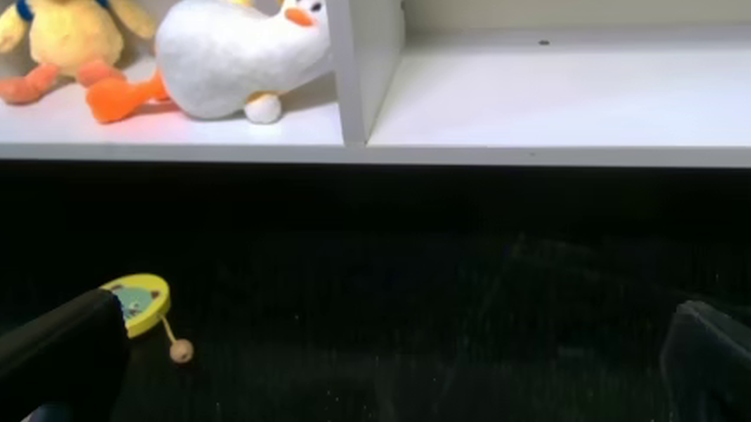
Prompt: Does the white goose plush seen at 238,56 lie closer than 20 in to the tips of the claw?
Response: yes

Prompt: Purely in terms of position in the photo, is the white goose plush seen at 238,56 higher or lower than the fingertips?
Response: In the photo, the white goose plush seen at 238,56 appears higher than the fingertips.

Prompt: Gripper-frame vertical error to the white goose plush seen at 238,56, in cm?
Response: The up/down move of the end effector in its own frame that lines it up with the white goose plush seen at 238,56 is 4.6 cm down.

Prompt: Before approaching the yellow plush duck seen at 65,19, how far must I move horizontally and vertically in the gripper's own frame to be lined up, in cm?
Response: Aligning the claw with the yellow plush duck seen at 65,19 in the gripper's own frame takes 25.0 cm to the left and 5.2 cm down.

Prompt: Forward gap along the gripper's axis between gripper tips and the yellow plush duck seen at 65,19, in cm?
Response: Something like 32.7 cm.

